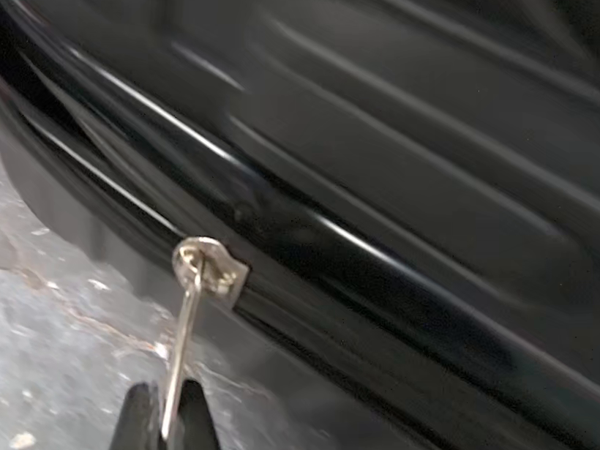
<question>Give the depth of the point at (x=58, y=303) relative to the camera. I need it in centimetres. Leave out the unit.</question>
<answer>18.0</answer>
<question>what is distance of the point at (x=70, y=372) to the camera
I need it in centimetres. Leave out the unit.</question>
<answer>17.3</answer>
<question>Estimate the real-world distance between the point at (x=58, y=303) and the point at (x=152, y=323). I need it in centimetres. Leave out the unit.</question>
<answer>3.8</answer>
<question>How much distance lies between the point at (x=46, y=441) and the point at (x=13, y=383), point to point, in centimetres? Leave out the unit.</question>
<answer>2.2</answer>
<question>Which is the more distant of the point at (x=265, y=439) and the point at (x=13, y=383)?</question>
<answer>point at (x=265, y=439)</answer>
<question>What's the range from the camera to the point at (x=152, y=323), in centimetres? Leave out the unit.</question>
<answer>19.2</answer>
